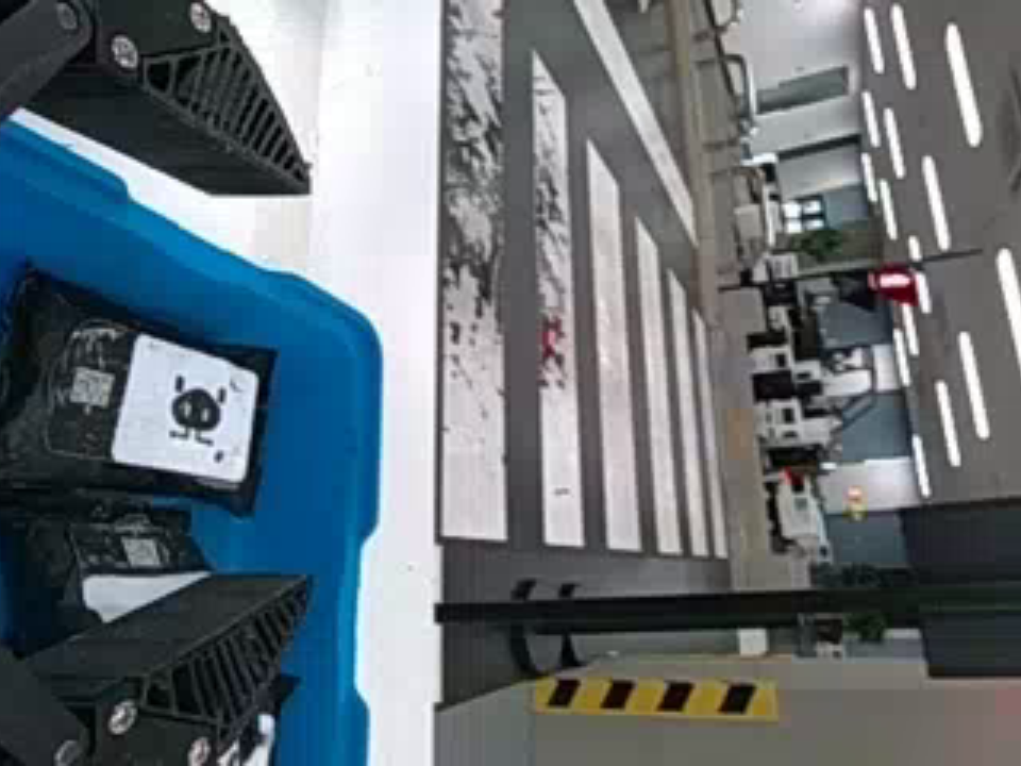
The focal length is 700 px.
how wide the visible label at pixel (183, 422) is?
6.2 centimetres
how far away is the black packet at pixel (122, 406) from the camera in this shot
28.6 centimetres
